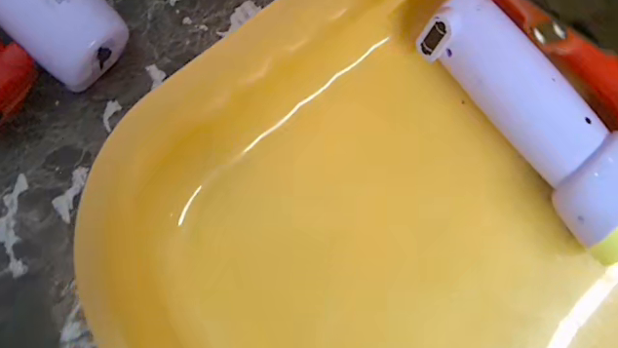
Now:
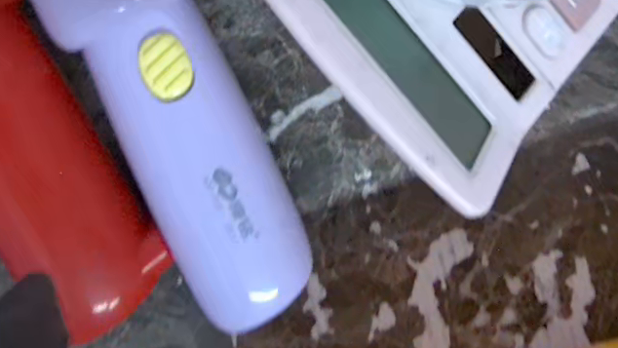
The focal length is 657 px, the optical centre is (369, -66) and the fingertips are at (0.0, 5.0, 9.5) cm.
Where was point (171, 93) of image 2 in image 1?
out of view
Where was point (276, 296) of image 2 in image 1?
[98, 42]
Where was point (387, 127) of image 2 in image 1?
out of view
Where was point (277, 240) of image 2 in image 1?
[86, 5]
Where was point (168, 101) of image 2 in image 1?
out of view
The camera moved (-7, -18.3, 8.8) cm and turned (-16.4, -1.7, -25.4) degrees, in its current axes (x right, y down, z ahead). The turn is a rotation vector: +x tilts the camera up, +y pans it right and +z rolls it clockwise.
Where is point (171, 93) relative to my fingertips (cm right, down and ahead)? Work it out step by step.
Match in image 1: out of view, so can't triangulate
Depth by eye ~ 17.8 cm
Right of the camera ~ -5.4 cm
Down from the camera ~ 4.0 cm
From the fingertips = (right, down, depth) - fingertips = (-5.4, 4.0, 17.8) - (0.0, 5.0, 9.5) = (-5.4, -1.0, 8.3) cm
Would closing now pinch that exact spot? no
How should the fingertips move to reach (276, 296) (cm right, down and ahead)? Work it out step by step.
Match in image 1: (98, 42)
Lens distortion: small
Corrected for the turn = (98, 42) rotated by (16.4, 1.7, 25.4) degrees = (136, -265)
Shift in y = -265 - 296 = -561 px
Pixels from centre = -265 - (-66) = -199 px
Depth = (focal length * move down - pixels from centre * move ahead) / shift = (657 * (-18.3) - (-199) * 8.8) / (-561) = (-12023.1 - (-1751.2)) / (-561) = -10271.9 / (-561) = 18.3 cm
Right of the camera ~ -2.6 cm
Down from the camera ~ 9.5 cm
From the fingertips = (right, down, depth) - fingertips = (-2.6, 9.5, 18.3) - (0.0, 5.0, 9.5) = (-2.6, 4.5, 8.8) cm
Would closing now pinch that exact spot? no
